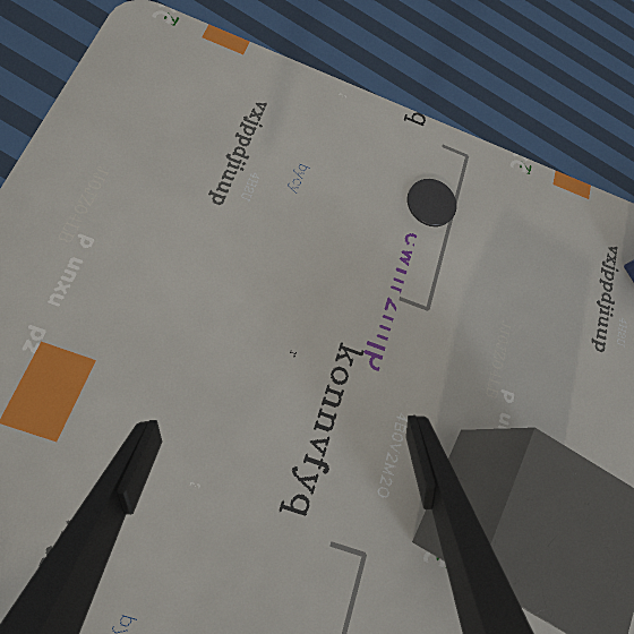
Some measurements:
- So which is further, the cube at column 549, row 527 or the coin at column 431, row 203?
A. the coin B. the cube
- A.
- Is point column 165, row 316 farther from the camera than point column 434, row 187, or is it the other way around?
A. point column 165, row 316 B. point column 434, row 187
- B.
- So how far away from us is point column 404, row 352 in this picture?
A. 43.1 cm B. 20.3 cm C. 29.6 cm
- B.
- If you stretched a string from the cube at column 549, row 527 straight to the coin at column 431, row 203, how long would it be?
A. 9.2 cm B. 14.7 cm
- B.
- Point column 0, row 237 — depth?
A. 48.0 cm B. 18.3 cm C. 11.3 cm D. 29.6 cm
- B.
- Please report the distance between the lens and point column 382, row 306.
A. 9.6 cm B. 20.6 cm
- B.
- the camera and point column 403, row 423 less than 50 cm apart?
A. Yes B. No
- A.
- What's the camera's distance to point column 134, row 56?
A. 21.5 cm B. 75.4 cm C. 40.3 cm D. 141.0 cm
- A.
